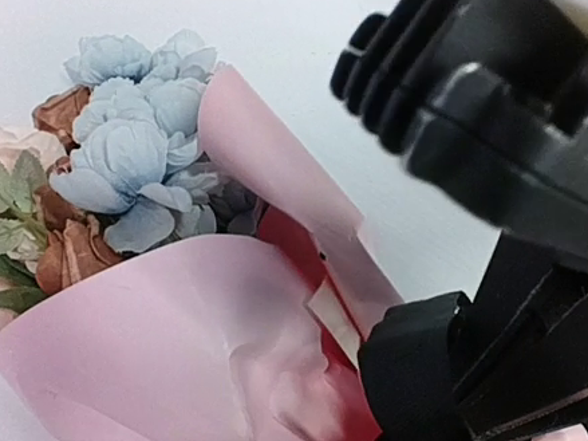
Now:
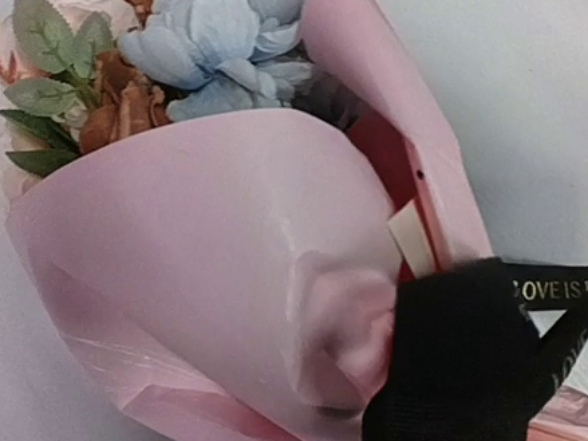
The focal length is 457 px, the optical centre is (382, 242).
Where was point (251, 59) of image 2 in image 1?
[166, 175]
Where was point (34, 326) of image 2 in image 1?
[28, 438]
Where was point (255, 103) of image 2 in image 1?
[176, 219]
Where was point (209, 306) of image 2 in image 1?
[170, 402]
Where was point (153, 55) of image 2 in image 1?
[82, 192]
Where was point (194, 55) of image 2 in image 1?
[117, 184]
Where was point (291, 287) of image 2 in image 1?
[228, 376]
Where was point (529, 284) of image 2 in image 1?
hidden
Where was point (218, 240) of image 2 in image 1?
[165, 351]
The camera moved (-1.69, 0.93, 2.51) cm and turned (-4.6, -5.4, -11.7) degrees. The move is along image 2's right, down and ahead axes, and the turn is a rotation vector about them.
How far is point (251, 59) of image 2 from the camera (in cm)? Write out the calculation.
Match in image 1: (166, 175)
Lens distortion: too large to triangulate
Depth: about 16.0 cm
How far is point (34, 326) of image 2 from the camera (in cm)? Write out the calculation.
Match in image 1: (28, 438)
Lens distortion: too large to triangulate
Depth: about 16.3 cm
